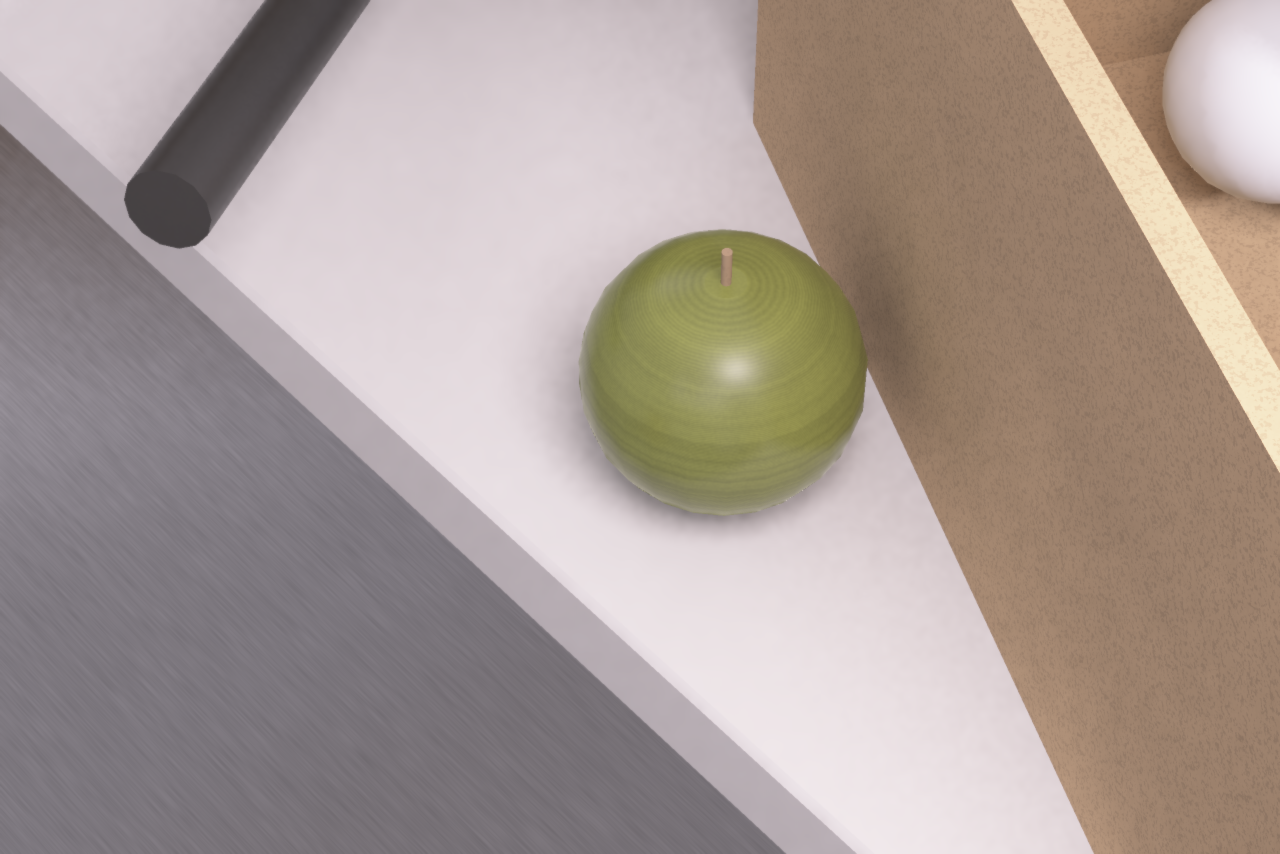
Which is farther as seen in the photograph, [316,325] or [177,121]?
[316,325]

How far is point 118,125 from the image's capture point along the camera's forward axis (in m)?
0.794

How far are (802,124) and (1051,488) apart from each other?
0.531 ft

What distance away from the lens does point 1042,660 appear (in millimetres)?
653

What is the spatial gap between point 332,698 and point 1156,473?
1.055 metres

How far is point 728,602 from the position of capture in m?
0.692

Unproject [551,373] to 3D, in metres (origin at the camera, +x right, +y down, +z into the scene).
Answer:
(-0.022, -0.013, 0.738)

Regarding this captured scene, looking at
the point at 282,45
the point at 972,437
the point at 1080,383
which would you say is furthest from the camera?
the point at 282,45

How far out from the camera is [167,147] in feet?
2.250

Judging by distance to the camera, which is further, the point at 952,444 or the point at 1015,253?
the point at 952,444

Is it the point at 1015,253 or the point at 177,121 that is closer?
the point at 1015,253

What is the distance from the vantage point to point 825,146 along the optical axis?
73.0 centimetres

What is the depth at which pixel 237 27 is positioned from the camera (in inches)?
32.23

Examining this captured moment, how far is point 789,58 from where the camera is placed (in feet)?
2.441

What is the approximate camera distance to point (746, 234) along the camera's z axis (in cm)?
68.9

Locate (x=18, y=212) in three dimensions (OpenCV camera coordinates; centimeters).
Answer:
(-38.2, -13.2, 179.8)

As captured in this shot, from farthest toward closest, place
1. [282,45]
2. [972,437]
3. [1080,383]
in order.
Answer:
[282,45] > [972,437] > [1080,383]

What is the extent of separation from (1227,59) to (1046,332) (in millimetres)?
154

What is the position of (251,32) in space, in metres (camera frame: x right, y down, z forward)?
(-0.096, -0.098, 0.726)

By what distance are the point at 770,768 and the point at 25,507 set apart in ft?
3.470

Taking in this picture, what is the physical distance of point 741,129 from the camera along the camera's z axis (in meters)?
0.793

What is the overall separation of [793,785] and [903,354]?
112mm

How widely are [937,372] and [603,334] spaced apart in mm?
78
